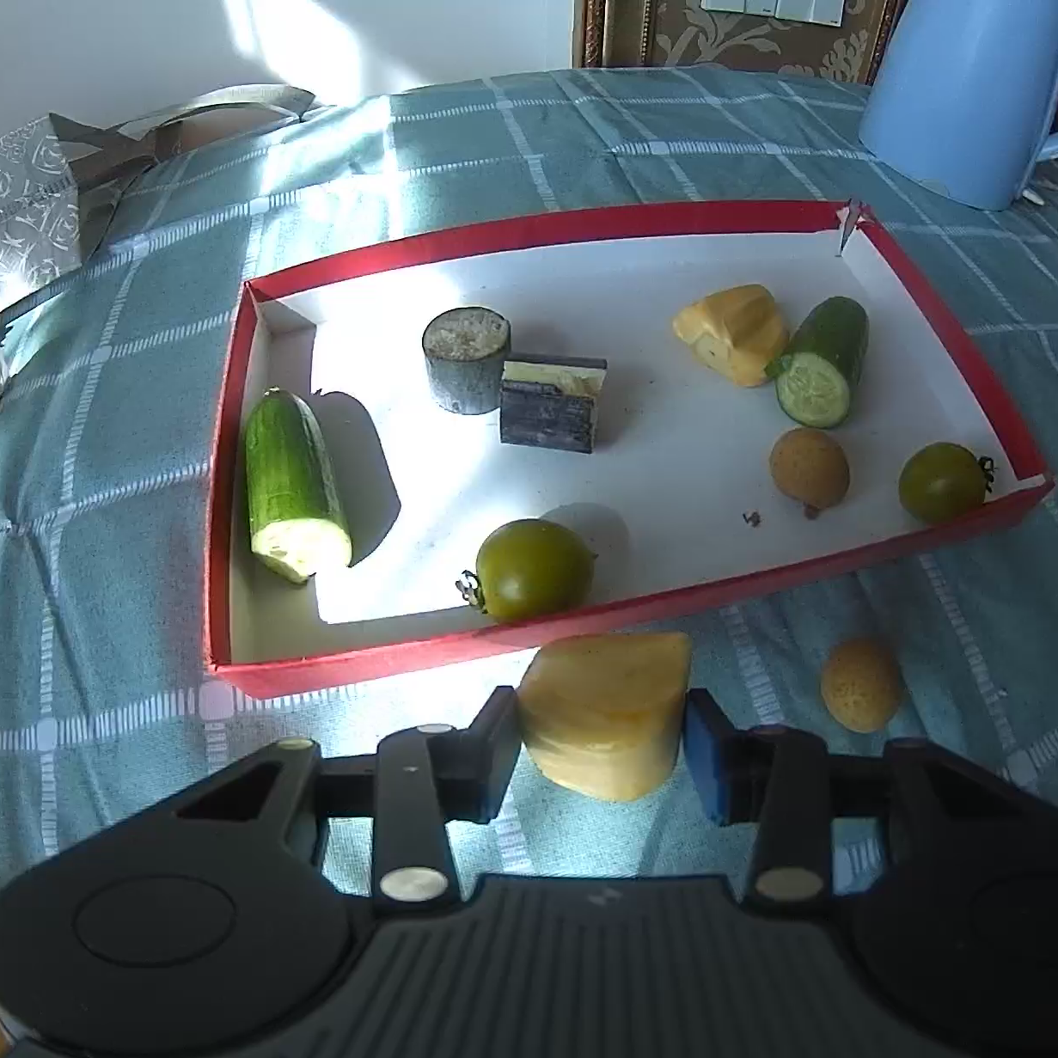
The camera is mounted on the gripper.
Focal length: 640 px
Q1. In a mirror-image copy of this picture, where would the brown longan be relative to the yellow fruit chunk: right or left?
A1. Left.

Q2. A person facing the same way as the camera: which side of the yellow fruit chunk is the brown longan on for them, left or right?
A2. Right.

